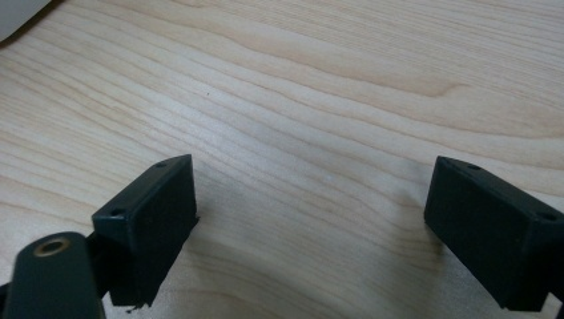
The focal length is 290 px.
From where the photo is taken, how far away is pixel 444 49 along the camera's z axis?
0.14m

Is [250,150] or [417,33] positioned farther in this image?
[417,33]

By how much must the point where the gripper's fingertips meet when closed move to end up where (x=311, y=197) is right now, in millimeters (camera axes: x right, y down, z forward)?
(2, 7, -8)

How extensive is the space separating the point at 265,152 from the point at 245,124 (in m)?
0.02

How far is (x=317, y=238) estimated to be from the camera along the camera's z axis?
0.10 meters

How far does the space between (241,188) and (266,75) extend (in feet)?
0.18

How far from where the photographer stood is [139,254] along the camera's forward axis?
6.2cm

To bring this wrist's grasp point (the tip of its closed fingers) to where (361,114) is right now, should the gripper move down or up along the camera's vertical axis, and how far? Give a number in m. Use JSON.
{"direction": "up", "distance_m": 0.025}

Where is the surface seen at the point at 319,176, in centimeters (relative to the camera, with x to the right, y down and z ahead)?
(1.4, 0.6, 10.8)

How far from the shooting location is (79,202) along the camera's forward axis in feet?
0.34

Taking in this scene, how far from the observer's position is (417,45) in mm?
139

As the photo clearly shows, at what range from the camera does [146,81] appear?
131 mm

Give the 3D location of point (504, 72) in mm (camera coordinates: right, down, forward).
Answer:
(102, -40, 131)

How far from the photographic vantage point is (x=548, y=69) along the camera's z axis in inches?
5.17

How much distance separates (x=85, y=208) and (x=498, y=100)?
17.1 cm

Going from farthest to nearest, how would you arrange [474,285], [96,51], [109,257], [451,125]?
1. [96,51]
2. [451,125]
3. [474,285]
4. [109,257]

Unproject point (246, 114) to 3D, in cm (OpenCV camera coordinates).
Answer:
(-1.5, -1.9, 12.2)

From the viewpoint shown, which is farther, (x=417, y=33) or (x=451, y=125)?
(x=417, y=33)

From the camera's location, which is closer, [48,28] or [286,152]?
[286,152]

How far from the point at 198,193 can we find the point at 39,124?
0.08m

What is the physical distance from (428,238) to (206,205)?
0.255 feet

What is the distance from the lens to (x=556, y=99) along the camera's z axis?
12.4cm

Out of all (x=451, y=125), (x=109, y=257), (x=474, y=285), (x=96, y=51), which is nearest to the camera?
(x=109, y=257)

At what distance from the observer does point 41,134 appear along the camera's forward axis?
11.8 cm

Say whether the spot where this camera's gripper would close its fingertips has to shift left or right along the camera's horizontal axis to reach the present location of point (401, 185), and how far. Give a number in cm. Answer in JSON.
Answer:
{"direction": "right", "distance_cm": 3.5}

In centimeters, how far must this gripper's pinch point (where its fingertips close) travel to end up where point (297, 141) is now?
1.4

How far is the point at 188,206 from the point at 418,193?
0.08 meters
